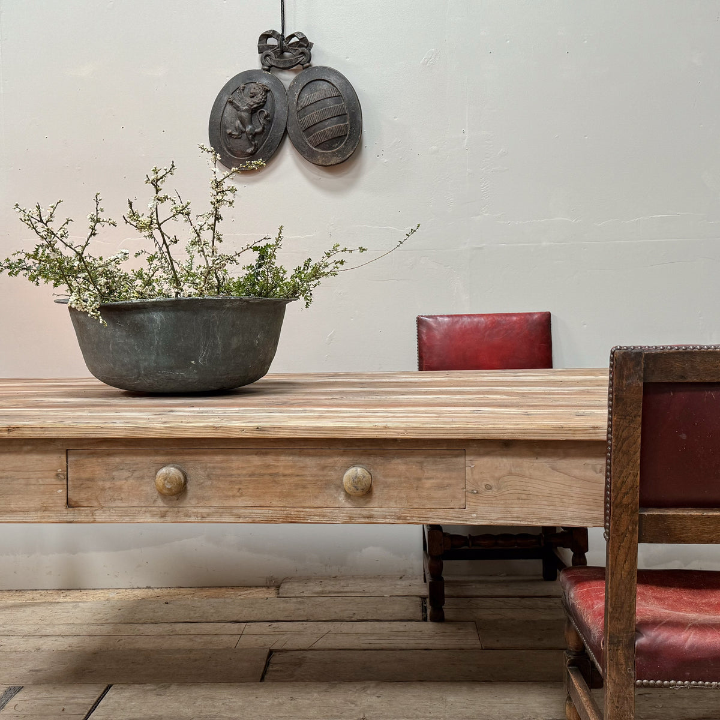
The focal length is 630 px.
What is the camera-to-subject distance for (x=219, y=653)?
1.65 m

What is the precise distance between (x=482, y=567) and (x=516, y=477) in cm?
145

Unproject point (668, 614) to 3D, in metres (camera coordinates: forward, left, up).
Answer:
(0.80, -0.39, -0.32)

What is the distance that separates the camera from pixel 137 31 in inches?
87.4

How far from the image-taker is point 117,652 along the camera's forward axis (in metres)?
1.67

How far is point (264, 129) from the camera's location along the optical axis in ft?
7.15

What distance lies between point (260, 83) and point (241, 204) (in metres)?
0.41

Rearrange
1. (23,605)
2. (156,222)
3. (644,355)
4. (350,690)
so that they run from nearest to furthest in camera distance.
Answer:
(644,355) < (156,222) < (350,690) < (23,605)

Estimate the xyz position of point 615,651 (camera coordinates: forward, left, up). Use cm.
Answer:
(76, -31, -36)

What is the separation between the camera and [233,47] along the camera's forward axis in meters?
2.20

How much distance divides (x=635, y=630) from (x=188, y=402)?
2.49ft

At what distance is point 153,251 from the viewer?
2.24 m

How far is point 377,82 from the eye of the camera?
7.16 feet

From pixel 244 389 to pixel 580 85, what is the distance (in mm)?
1629

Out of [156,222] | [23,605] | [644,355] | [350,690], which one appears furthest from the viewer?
[23,605]

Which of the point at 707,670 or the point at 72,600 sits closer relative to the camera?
the point at 707,670

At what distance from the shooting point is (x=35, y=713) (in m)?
1.39

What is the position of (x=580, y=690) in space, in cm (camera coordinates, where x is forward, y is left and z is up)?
(93, -33, -49)

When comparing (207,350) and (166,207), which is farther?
(166,207)

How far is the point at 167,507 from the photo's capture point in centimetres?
91

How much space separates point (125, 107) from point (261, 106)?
50 cm

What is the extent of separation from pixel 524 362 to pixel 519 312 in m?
0.28
